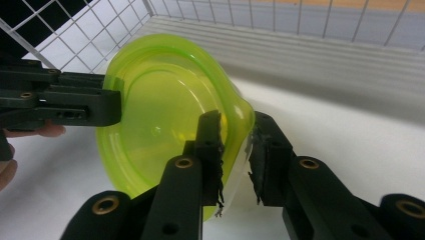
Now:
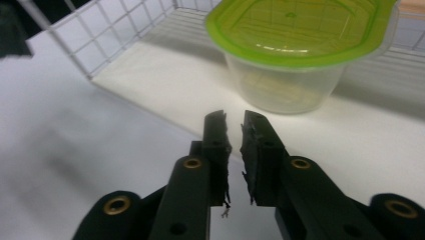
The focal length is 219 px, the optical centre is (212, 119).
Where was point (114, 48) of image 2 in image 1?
[97, 60]
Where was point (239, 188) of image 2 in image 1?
hidden
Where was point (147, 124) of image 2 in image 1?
hidden
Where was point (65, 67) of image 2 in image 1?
hidden
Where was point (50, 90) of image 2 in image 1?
hidden
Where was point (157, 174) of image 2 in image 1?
hidden
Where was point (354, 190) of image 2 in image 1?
hidden
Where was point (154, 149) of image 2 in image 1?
hidden
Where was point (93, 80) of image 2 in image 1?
hidden
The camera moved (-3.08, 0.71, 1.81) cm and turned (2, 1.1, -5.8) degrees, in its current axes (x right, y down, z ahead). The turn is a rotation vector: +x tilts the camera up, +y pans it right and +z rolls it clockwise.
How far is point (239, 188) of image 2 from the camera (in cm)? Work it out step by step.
Match in image 1: hidden, so can't triangulate
Depth by eye ≈ 15.1 cm
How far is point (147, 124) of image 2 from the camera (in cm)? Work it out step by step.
Match in image 1: hidden, so can't triangulate
Depth by eye ≈ 20.0 cm
